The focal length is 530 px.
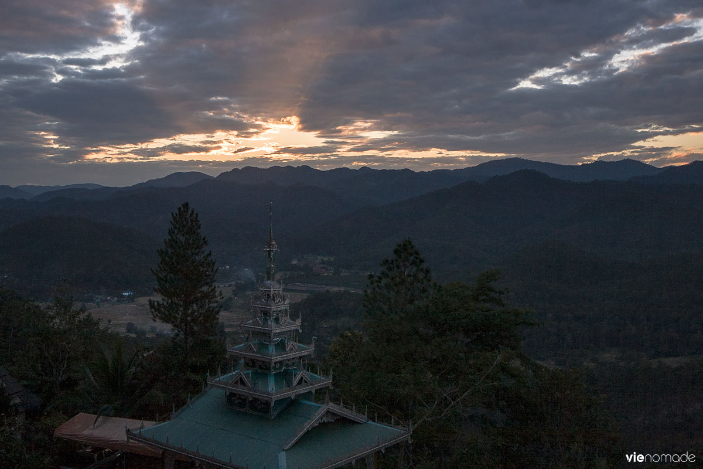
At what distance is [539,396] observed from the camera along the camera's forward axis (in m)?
21.5

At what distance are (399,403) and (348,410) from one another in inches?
280

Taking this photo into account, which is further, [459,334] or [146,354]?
[146,354]

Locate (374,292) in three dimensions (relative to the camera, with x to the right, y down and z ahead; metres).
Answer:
(1.20, 3.02, 27.23)

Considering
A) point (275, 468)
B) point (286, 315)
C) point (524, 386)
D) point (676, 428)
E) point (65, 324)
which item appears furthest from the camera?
point (676, 428)

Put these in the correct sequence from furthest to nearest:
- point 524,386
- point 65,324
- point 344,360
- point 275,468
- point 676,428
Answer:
point 676,428 > point 344,360 > point 65,324 > point 524,386 > point 275,468

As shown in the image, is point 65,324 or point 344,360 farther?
point 344,360

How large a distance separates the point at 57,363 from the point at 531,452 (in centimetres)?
2211

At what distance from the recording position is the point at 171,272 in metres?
28.0

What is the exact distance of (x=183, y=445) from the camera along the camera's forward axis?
14.4 metres

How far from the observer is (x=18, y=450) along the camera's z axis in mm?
14250

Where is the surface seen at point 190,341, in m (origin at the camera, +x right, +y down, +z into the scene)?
(-8.69, 5.78, 28.39)

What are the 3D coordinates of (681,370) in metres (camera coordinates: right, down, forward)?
(34.23, 14.09, 54.56)

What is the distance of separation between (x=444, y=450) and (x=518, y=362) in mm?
8910

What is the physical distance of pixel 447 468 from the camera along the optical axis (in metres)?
19.0

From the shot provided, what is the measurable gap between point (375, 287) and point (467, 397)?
8505 mm

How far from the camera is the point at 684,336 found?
75.2m

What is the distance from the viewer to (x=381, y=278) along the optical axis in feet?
89.7

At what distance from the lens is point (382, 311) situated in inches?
1063

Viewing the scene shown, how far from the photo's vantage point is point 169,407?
930 inches

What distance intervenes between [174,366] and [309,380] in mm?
14072

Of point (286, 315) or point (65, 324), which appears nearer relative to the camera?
point (286, 315)

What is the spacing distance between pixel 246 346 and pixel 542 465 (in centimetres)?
1364
